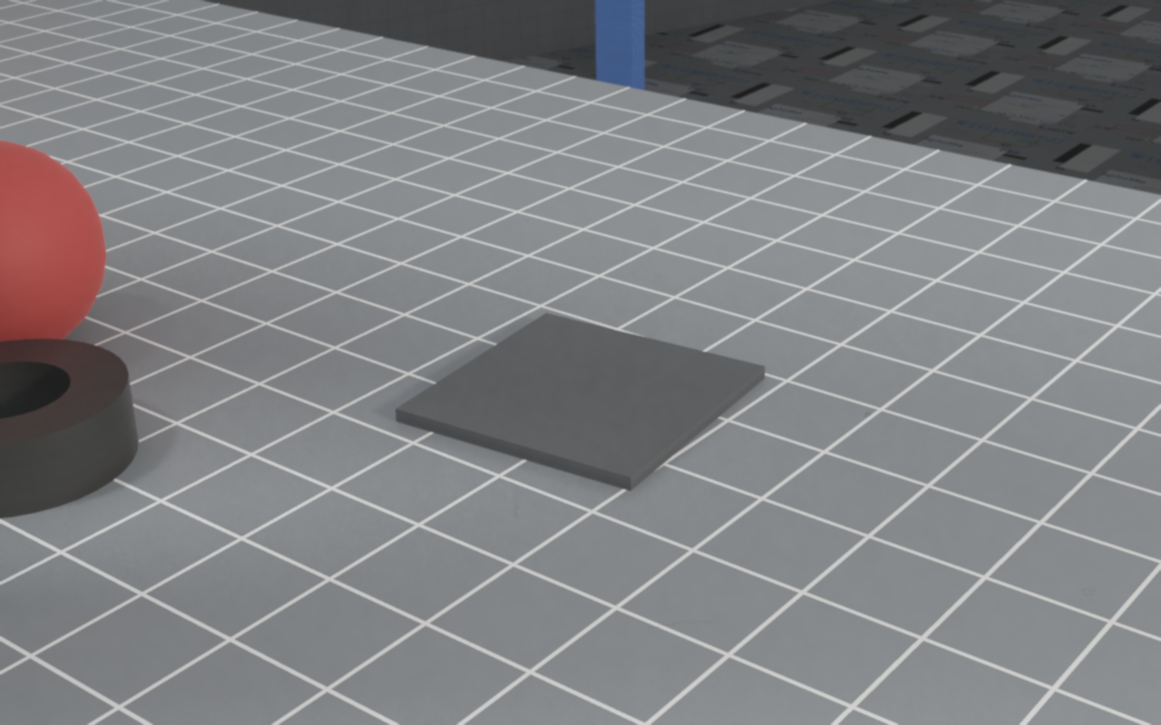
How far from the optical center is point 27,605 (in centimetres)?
36.2

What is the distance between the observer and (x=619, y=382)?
1.462 ft

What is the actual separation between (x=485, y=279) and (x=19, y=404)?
0.486 ft

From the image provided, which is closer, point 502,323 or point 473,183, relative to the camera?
point 502,323

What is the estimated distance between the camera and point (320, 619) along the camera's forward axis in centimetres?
35.6

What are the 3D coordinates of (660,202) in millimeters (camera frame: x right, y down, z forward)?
(27, -55, 579)

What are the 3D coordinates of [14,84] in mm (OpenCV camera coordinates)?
(-241, -118, 723)

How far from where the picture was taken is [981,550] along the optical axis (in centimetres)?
37.6

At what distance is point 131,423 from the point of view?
41.8 centimetres

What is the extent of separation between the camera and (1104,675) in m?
0.333

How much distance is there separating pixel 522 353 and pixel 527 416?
1.47 inches

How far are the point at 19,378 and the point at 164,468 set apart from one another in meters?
0.048

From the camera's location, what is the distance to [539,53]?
344.2 centimetres

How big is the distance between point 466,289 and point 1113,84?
9.525 feet

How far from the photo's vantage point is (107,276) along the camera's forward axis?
52.8cm

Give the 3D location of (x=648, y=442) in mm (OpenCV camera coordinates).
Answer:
(17, 20, 415)

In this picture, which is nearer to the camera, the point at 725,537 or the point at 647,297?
the point at 725,537

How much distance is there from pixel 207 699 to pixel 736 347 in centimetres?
19.6

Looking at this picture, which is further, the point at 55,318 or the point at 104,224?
the point at 104,224

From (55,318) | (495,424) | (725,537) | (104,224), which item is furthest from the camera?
(104,224)

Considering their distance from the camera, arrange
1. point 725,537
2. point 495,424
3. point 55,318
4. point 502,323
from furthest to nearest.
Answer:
point 502,323 > point 55,318 > point 495,424 > point 725,537

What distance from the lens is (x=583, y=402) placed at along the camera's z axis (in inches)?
17.15
